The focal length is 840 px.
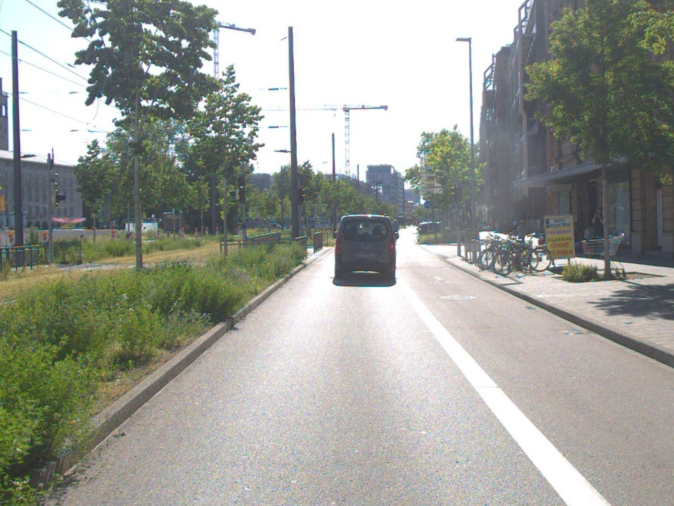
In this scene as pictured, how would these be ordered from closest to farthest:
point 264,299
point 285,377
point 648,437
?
point 648,437 < point 285,377 < point 264,299

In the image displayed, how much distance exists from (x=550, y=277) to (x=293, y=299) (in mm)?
7854

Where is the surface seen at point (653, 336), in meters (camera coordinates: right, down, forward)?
(4.13, 1.04, 10.91)

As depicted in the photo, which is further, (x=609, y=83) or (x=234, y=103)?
(x=234, y=103)

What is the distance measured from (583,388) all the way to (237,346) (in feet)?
14.8

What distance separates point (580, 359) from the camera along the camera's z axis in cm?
996

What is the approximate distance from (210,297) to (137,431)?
6.61 metres

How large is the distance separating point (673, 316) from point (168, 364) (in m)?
7.97

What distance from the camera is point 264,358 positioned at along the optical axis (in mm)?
9840

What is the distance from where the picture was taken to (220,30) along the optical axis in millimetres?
13939

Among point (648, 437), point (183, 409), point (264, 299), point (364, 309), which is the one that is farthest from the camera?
point (264, 299)

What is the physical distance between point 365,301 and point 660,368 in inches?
331

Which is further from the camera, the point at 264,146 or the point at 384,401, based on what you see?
the point at 264,146

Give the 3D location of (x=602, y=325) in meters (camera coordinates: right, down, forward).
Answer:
(3.97, 1.03, 12.55)

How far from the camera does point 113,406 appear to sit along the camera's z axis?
6669 mm

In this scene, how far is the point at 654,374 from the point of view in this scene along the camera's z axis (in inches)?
357

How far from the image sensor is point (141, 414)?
6.86m

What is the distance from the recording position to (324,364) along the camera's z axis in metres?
9.57

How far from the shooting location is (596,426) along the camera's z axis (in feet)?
22.5

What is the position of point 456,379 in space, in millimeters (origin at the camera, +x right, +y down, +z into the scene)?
(1227, 1241, 8706)

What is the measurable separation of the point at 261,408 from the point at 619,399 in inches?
130

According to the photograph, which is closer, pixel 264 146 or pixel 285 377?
pixel 285 377

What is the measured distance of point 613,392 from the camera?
7.99 m
